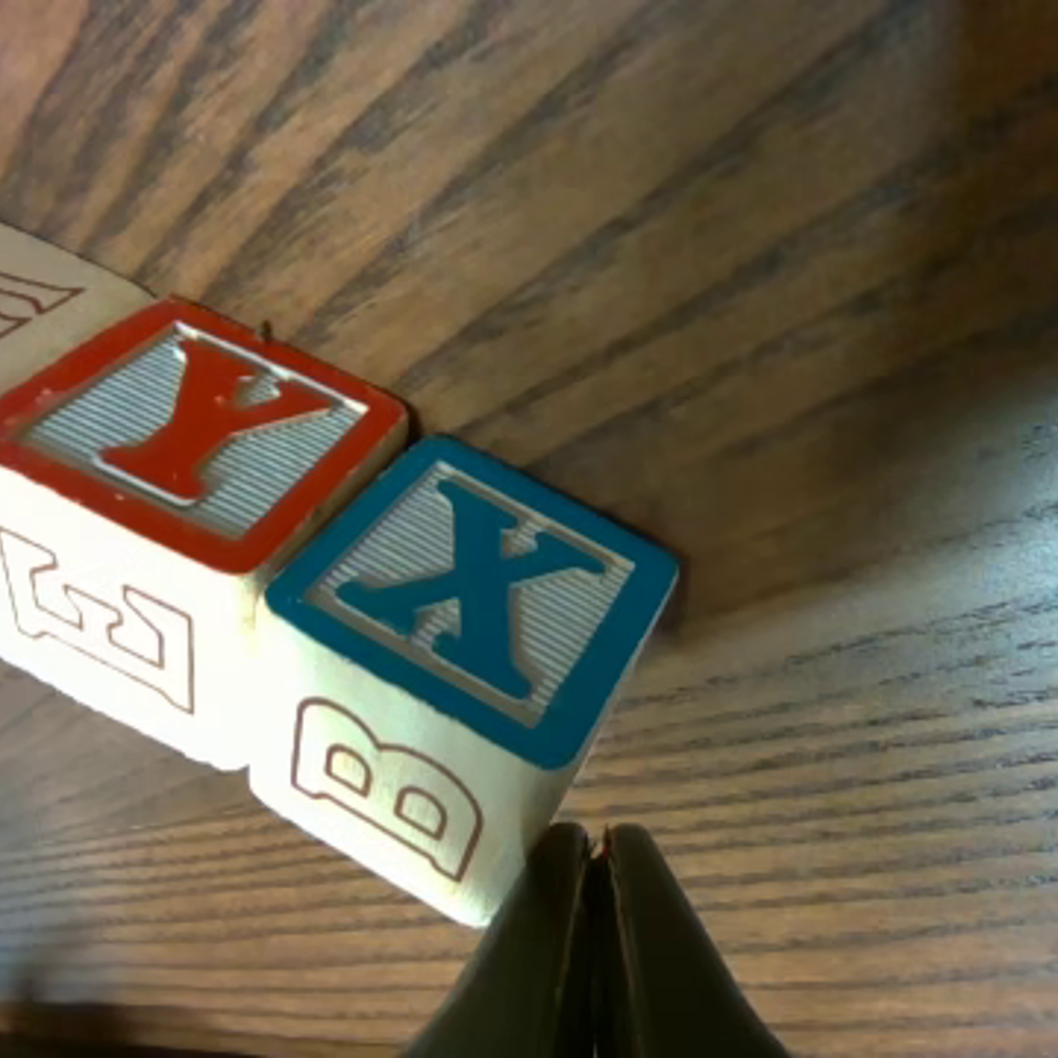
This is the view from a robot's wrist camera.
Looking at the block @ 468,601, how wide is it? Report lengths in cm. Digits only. 2.9
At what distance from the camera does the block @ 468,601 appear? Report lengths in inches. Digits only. 3.3
